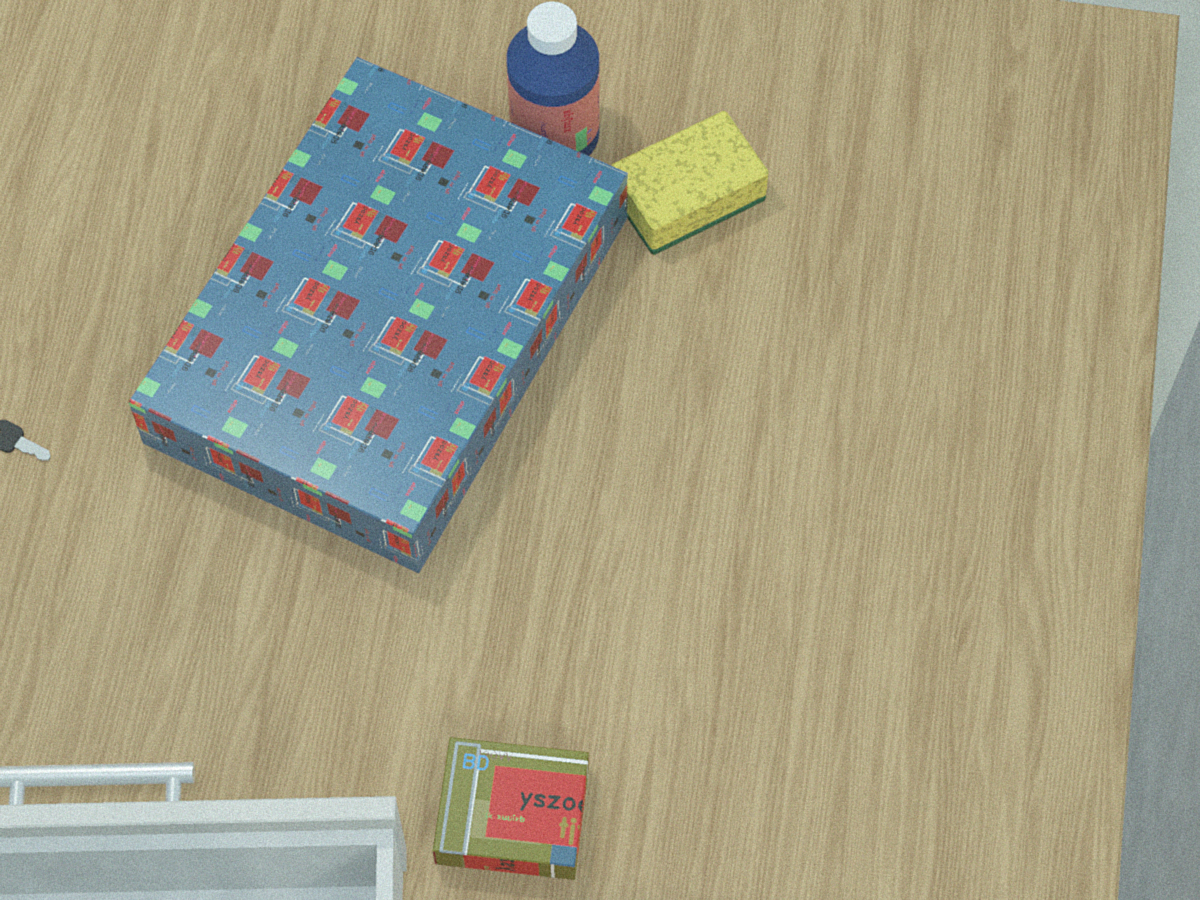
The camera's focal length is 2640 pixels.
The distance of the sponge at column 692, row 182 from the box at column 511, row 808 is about 0.43 m.
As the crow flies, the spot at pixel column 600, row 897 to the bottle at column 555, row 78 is 0.50 m.
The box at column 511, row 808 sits 1.49 m from the camera.
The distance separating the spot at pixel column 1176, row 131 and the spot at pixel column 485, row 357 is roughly 1.26 m.
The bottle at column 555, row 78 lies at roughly 1.63 m from the camera.
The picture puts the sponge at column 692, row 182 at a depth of 1.67 m.
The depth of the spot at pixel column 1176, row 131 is 2.64 m.
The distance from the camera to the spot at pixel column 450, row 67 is 1.75 m.
